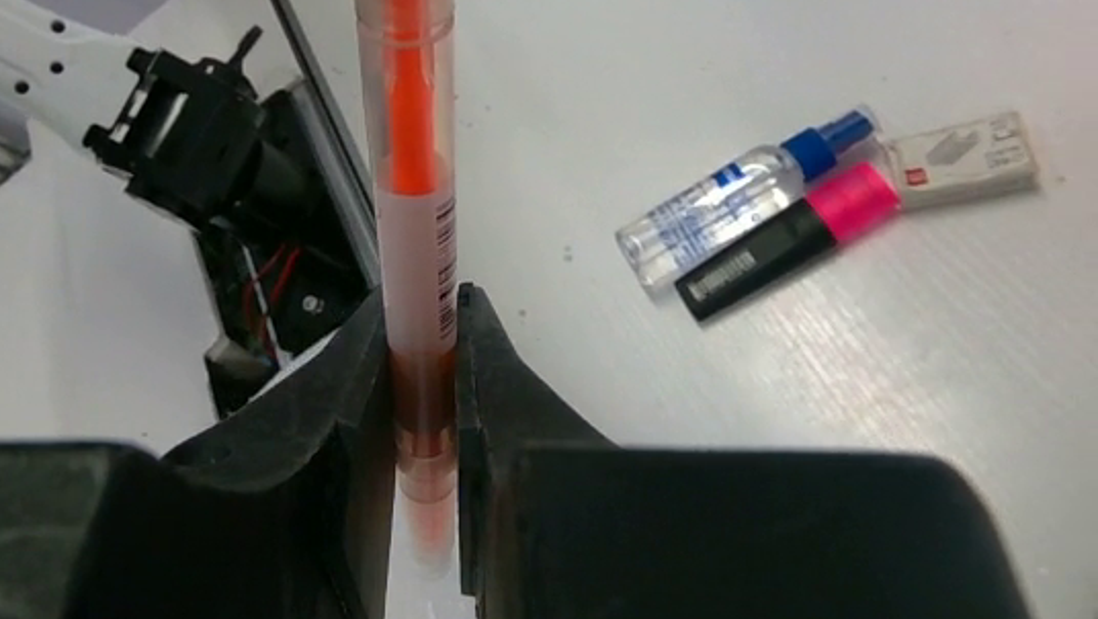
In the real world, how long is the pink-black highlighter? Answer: 0.105 m
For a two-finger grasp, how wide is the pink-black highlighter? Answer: 0.026 m
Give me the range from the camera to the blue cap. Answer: 0.371 m
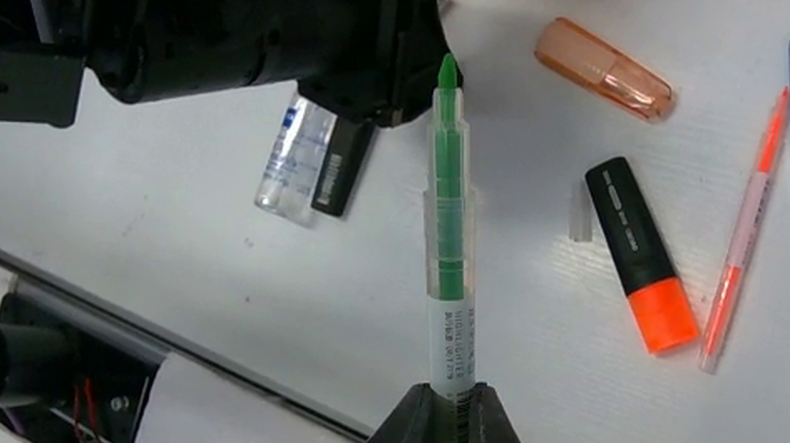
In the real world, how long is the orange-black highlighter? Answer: 0.103 m
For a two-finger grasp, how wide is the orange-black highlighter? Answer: 0.026 m
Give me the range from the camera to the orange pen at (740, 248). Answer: 0.325 m
